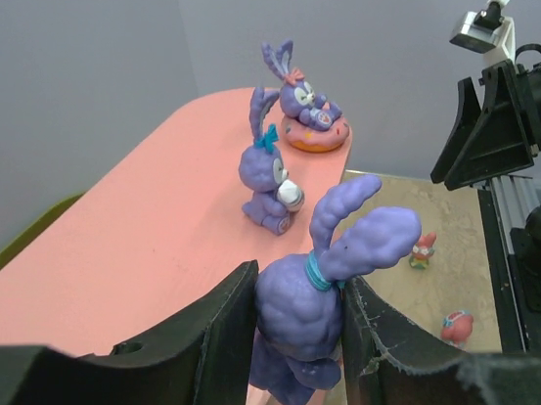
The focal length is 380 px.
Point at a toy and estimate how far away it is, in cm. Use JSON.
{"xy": [277, 197], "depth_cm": 24.6}
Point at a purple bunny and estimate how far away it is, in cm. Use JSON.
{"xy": [300, 104], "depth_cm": 32.3}
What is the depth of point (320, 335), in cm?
11.9
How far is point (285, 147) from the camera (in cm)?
34.0
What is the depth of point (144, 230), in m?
0.26
